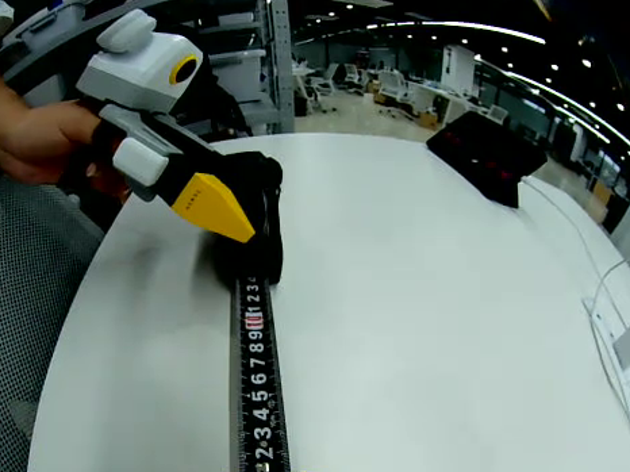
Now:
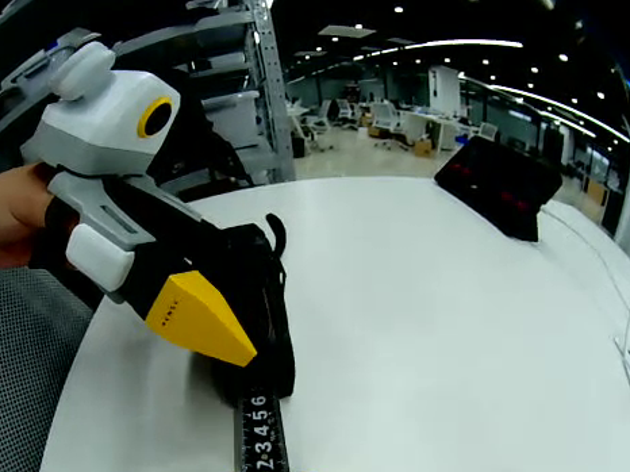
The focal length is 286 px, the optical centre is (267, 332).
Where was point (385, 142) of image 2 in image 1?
[390, 110]
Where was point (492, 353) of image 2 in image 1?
[458, 282]
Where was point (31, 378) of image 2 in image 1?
[43, 293]
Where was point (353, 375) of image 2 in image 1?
[334, 279]
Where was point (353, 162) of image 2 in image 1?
[355, 126]
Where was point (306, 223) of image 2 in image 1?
[302, 170]
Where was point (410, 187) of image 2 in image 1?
[402, 148]
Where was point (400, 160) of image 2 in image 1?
[404, 129]
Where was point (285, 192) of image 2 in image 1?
[285, 142]
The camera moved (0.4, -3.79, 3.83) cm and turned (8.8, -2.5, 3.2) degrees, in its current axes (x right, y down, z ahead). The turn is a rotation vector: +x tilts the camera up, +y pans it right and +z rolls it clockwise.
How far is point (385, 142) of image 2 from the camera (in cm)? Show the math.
Match in image 1: (390, 110)
Lens distortion: too large to triangulate
Depth by eye ≈ 326.8 cm
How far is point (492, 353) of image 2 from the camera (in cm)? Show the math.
Match in image 1: (458, 282)
Lens distortion: too large to triangulate
Depth by eye ≈ 16.7 cm
